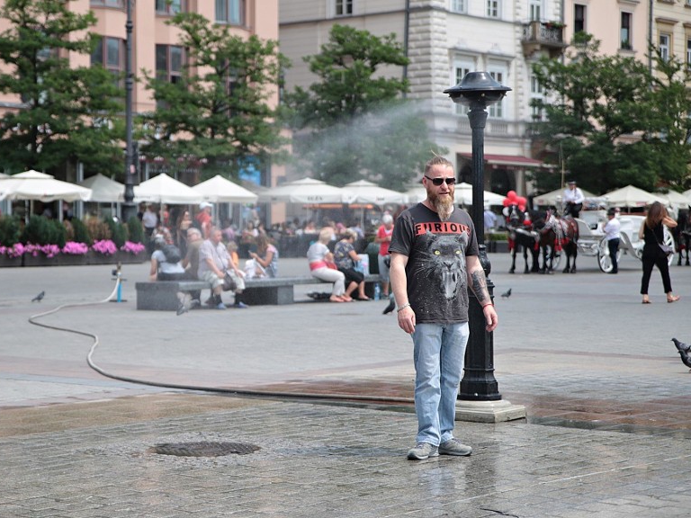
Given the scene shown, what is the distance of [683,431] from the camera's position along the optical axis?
7918mm

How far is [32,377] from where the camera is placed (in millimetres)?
11131

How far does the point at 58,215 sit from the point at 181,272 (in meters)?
26.1

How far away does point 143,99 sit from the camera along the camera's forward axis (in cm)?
4766

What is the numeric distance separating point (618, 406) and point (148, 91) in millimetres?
40400

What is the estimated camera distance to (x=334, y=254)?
22468 mm

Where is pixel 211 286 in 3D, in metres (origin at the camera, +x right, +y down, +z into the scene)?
(-2.05, 0.42, 19.37)

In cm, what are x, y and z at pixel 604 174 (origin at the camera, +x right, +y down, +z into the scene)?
(1089, -358, 5320)

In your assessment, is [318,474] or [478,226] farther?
[478,226]

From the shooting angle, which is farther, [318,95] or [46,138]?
[318,95]

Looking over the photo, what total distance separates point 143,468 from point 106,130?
3481 centimetres

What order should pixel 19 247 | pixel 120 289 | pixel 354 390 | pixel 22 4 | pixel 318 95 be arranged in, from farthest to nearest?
1. pixel 318 95
2. pixel 22 4
3. pixel 19 247
4. pixel 120 289
5. pixel 354 390

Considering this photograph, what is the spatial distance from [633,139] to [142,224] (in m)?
31.0

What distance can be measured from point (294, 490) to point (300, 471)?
0.49 m

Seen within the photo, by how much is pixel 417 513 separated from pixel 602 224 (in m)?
27.6

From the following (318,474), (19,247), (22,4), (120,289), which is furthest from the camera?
(22,4)

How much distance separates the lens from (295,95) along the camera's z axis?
4846 cm

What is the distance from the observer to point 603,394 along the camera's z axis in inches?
380

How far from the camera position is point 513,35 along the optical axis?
5759 cm

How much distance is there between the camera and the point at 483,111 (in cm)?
882

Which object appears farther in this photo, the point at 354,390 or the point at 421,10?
the point at 421,10

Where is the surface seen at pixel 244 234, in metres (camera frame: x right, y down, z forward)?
(-3.03, -0.74, 37.77)

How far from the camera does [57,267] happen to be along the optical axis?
106ft
